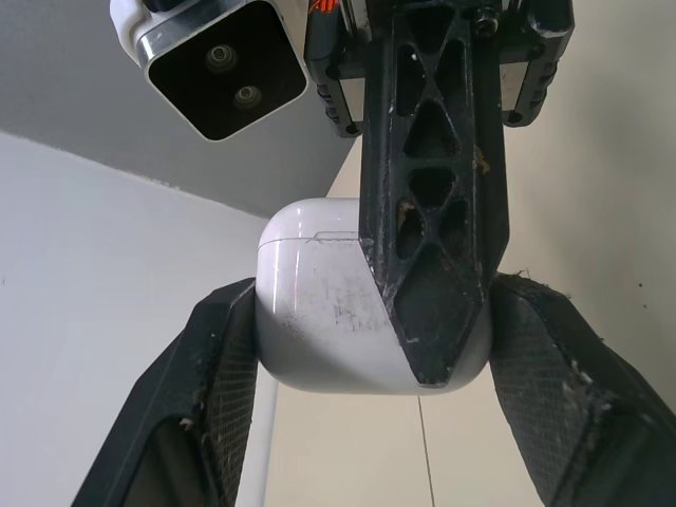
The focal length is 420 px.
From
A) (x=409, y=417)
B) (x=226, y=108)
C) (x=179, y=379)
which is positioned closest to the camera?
(x=179, y=379)

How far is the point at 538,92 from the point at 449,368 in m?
0.082

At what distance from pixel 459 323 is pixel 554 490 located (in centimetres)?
3.0

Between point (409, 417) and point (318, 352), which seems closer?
point (318, 352)

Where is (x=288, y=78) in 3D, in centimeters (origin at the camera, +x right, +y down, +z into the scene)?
(-1.5, -5.5, 12.9)

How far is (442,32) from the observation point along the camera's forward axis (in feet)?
0.276

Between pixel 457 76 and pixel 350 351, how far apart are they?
0.058 meters

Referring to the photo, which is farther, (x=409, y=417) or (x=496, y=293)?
(x=409, y=417)

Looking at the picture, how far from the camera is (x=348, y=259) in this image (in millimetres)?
84

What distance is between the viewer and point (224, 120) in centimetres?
13.2

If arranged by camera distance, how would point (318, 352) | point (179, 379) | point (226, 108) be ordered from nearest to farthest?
point (179, 379) → point (318, 352) → point (226, 108)

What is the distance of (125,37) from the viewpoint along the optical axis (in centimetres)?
11.0

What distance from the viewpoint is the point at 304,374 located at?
0.086 metres

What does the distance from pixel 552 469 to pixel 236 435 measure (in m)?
0.054

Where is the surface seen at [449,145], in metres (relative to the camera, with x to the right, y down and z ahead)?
(0.021, -0.021, 0.079)

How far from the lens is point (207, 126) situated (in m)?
0.130

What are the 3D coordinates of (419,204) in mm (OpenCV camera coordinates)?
(15, -9, 76)

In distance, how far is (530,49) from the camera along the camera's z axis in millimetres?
91

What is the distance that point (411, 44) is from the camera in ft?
0.270

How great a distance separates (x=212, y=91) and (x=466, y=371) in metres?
0.103

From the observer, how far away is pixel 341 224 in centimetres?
8.8

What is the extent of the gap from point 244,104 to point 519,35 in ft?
0.264

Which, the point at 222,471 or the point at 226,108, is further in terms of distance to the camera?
the point at 226,108
